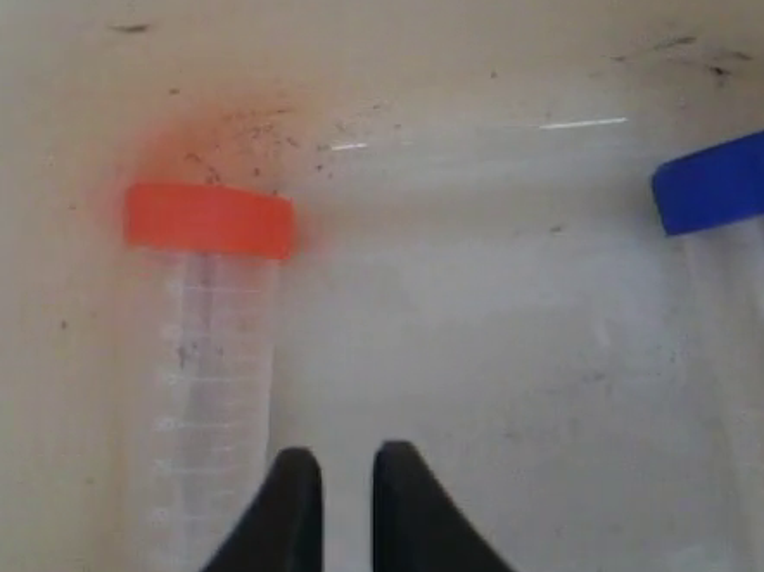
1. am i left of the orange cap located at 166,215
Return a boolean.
False
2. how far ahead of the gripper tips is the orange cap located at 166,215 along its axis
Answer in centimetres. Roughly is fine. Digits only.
6
